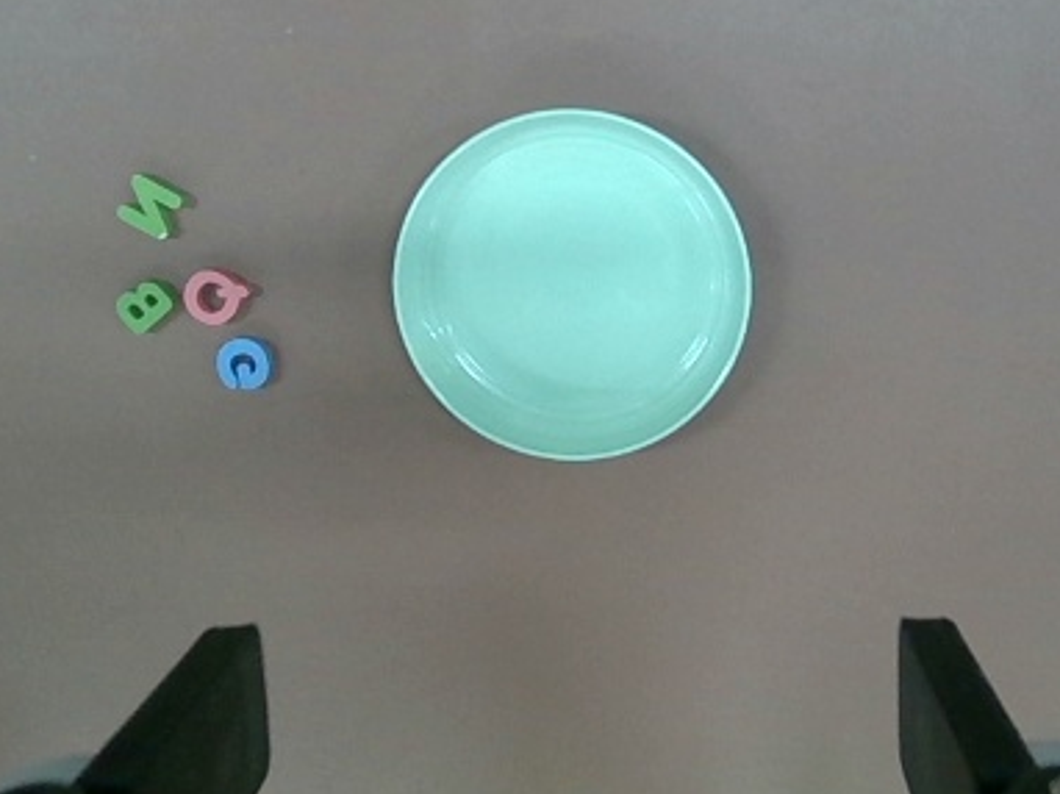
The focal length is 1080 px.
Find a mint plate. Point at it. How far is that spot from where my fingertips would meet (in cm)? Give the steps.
Where the fingertips would meet: at (582, 639), depth ≈ 16.4 cm
Mint plate: at (570, 284), depth ≈ 61.7 cm
Forward = object depth - fingertip depth = 61.7 - 16.4 = 45.3 cm
Right of the fingertips ≈ -3.6 cm
Down from the fingertips ≈ -3.9 cm
Straight-line distance = √(forward² + right² + down²) = √(45.3² + (-3.6)² + (-3.9)²) = 45.6 cm
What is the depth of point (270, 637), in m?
0.67
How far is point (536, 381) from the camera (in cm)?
62.6
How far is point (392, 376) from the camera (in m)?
0.64
